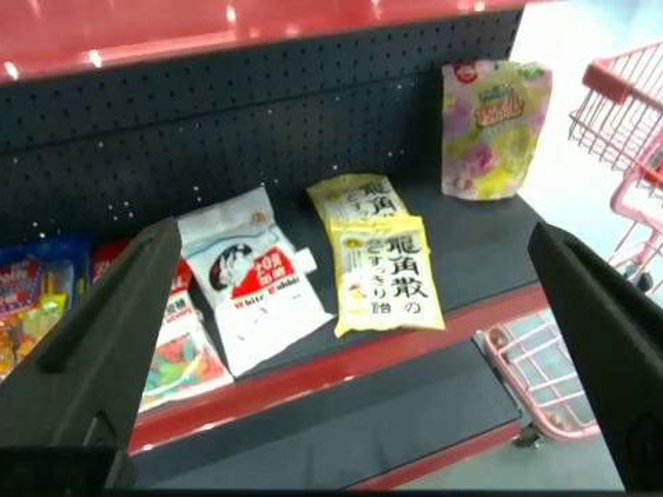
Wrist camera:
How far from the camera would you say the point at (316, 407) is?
89.1 cm

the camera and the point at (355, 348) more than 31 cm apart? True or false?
true

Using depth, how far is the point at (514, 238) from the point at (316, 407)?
49.7 cm

